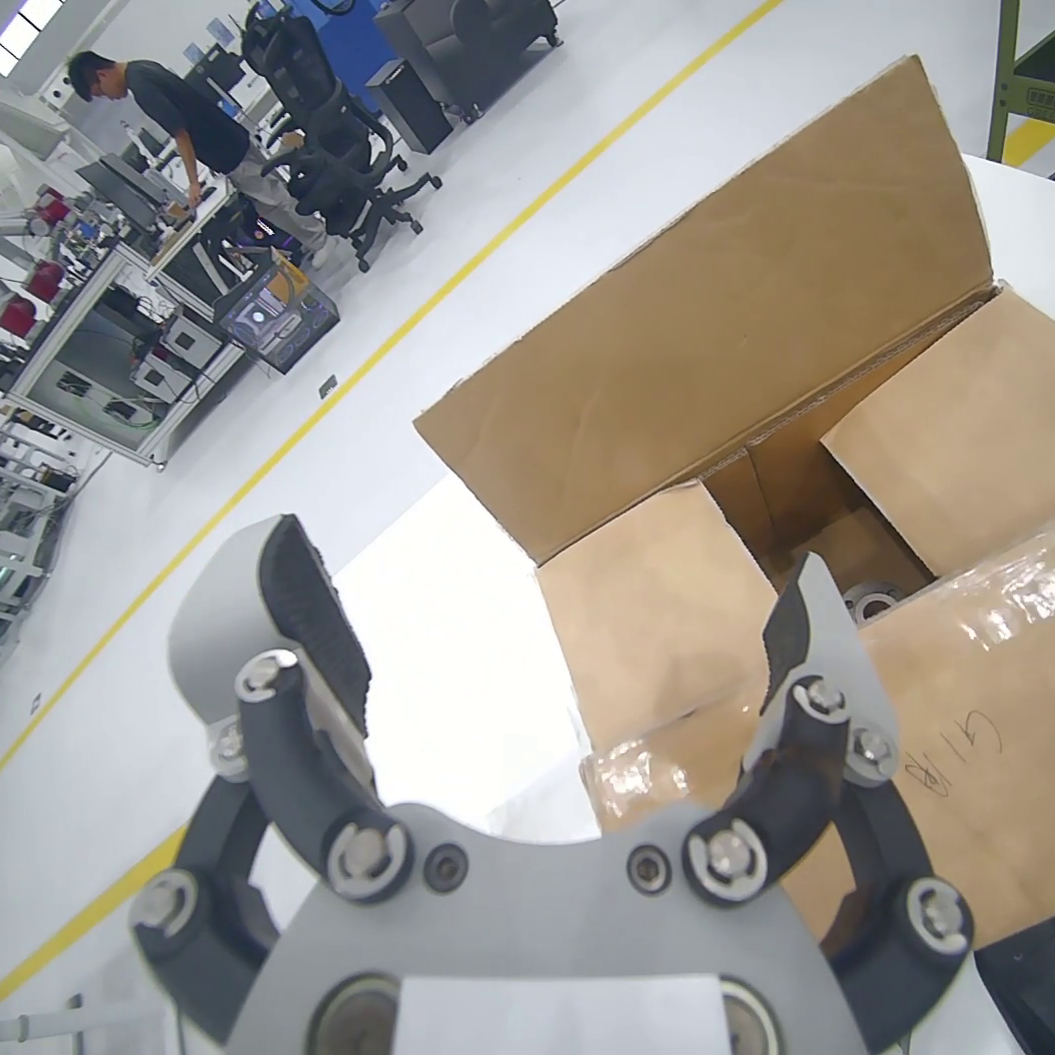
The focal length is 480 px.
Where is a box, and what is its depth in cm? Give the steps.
Location: (815, 364)
Opposite edges: (553, 619), (995, 283)
Size in the image = √((995 - 553)² + (619 - 283)²) = 555 px
True size ≈ 30.2 cm
Distance = focal length × true size / size in the image = 480 × 30.2 / 555 = 26.1 cm
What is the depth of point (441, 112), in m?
2.776
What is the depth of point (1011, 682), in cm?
17.0
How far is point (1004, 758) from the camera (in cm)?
16.2
